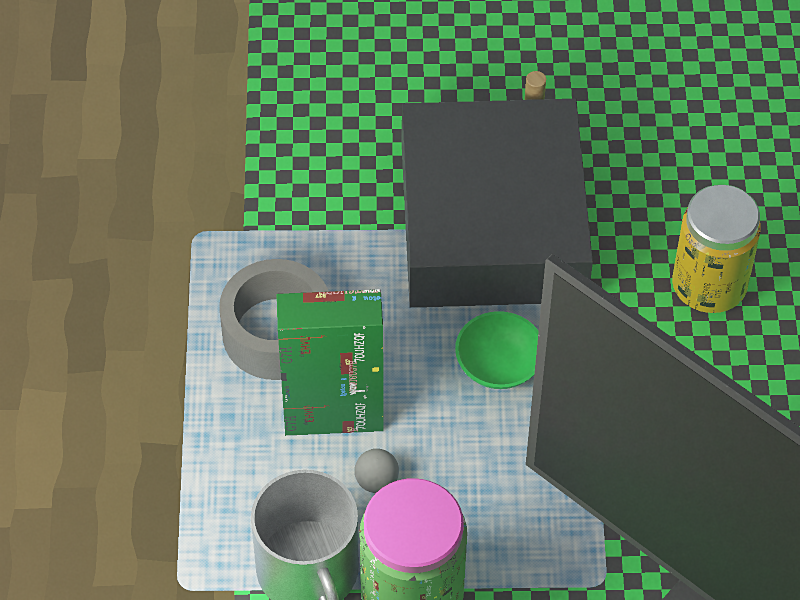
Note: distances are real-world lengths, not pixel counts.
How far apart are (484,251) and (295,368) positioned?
0.23 metres

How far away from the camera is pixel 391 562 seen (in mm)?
1964

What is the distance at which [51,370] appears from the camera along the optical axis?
3.09 meters

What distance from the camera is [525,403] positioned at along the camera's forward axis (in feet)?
7.22

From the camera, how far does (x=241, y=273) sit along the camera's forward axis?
2.22 m

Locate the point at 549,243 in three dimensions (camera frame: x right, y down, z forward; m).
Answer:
(0.138, -0.052, 2.214)

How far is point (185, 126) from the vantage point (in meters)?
3.31

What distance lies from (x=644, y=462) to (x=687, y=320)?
0.39 m

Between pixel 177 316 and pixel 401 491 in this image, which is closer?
pixel 401 491

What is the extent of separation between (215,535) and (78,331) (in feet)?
3.42

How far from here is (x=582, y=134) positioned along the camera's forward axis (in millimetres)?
2370

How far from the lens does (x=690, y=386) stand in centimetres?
175.9

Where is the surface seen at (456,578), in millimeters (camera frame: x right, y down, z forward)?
(47, 233, 2012)

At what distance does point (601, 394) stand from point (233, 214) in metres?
1.43

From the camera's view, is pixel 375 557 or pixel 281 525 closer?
pixel 375 557

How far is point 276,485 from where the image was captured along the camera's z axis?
6.747 feet

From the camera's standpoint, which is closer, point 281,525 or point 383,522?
point 383,522
